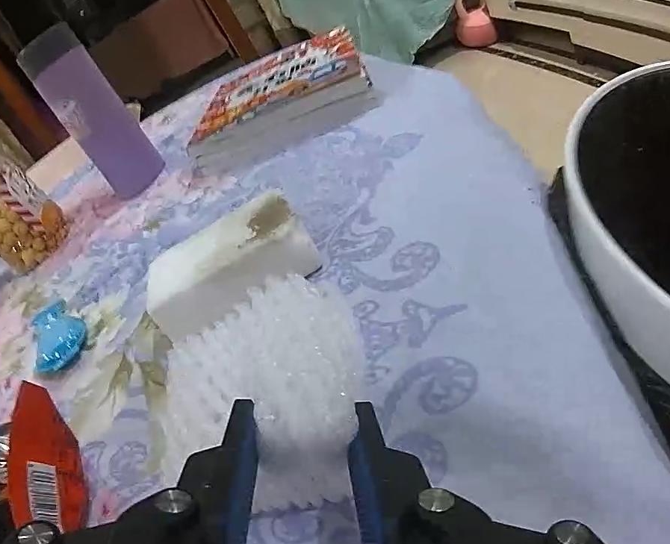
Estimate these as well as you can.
**Where along the depth axis is pixel [291, 363], counting from the camera? Reply in plain English.**
145 millimetres or so.

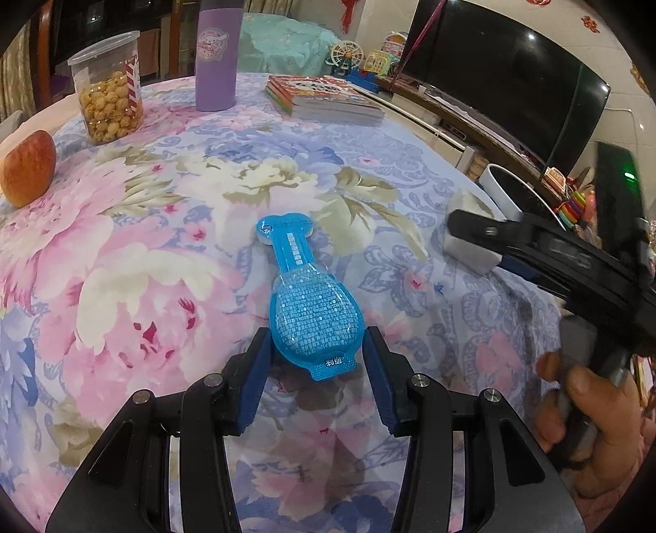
**Where along the depth axis is pixel [385, 63], counting from the camera? Reply in plain English.**
1235 millimetres or so.

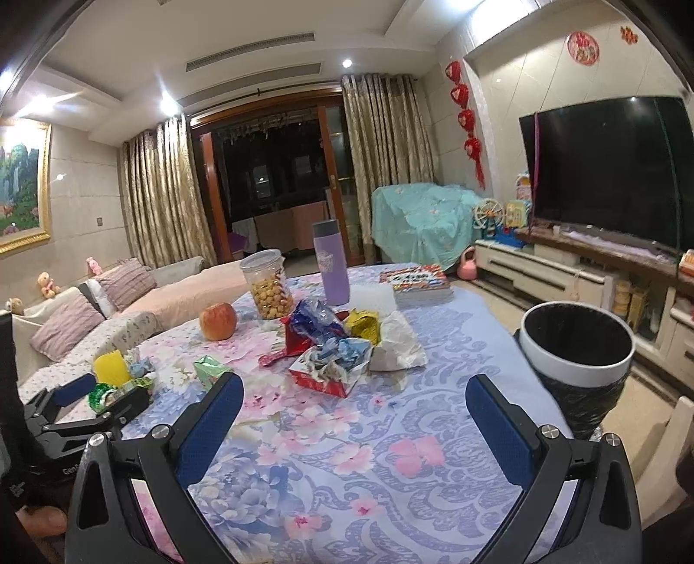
**Where along the depth axis is pixel [463, 484], counting from the camera? Reply in plain English.**
175 millimetres or so.

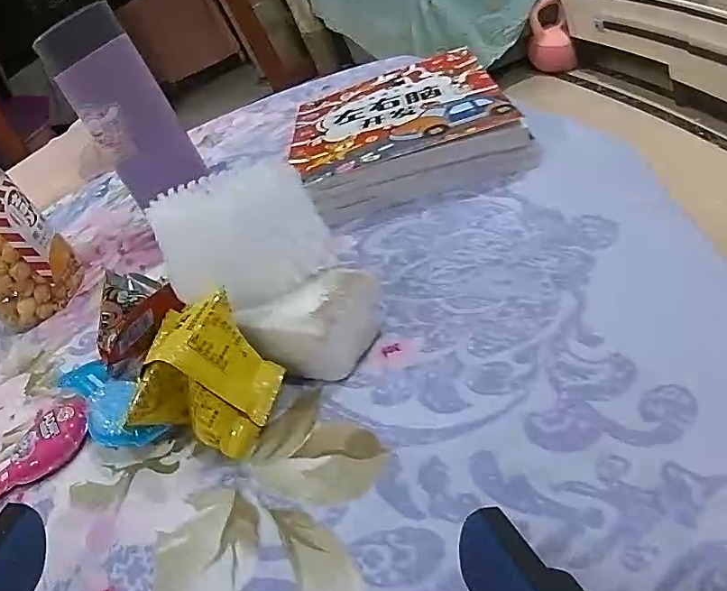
**Where along the depth axis is pixel [263, 274], counting from the camera? Reply in plain English.**
248 millimetres or so.

